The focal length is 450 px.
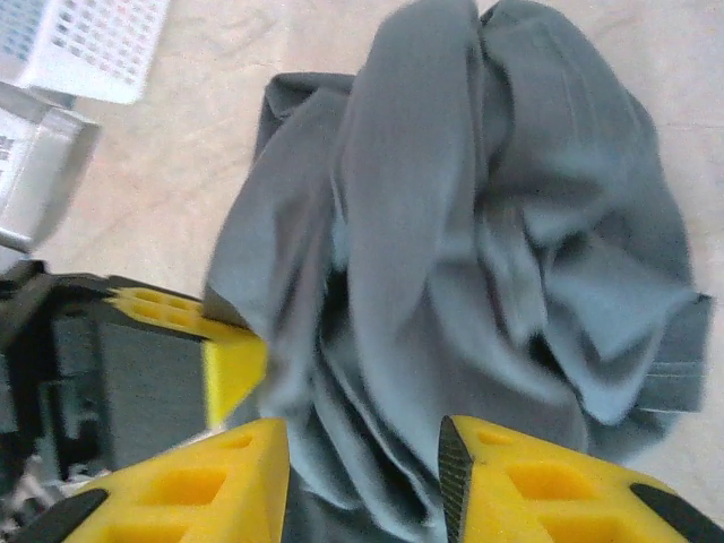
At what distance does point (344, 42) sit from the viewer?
1.022 ft

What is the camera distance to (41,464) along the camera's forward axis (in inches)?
5.78

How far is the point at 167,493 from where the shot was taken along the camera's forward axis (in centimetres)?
7.1

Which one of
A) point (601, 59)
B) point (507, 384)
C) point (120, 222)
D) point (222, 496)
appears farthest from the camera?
point (120, 222)

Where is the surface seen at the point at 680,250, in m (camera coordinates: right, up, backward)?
(0.134, 0.009, -0.182)

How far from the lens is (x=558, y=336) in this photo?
6.92 inches

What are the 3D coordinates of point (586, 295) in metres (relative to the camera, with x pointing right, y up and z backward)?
(0.091, -0.009, -0.174)

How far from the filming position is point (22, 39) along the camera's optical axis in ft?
1.678

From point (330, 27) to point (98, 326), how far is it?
27.3 centimetres

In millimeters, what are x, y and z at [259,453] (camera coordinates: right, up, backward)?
(-16, -30, -74)

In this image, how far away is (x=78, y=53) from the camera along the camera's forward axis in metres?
0.370

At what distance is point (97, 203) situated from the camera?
0.469 m

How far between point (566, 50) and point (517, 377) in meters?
0.138

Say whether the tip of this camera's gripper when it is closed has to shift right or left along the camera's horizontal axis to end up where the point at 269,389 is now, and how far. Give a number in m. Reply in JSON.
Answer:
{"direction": "left", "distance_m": 0.036}

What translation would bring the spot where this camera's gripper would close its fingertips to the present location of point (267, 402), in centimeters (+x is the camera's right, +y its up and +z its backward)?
(-3.7, -1.6, -8.2)

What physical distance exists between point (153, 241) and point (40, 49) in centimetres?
16.9

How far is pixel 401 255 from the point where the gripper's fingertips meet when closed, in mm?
77

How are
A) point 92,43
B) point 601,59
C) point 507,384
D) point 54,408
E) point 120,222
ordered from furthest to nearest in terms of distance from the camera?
1. point 120,222
2. point 92,43
3. point 601,59
4. point 507,384
5. point 54,408

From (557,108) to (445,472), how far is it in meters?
0.156

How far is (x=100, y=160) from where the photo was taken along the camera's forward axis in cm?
47.8

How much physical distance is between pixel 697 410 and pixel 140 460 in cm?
21.3

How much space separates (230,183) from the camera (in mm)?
356

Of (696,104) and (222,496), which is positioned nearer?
(222,496)

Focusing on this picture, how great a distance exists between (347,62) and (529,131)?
17.2 centimetres

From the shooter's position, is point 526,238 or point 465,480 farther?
point 526,238

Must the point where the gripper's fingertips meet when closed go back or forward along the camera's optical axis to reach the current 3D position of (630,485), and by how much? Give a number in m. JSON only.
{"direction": "back", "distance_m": 0.030}

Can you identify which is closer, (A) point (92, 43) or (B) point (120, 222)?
(A) point (92, 43)
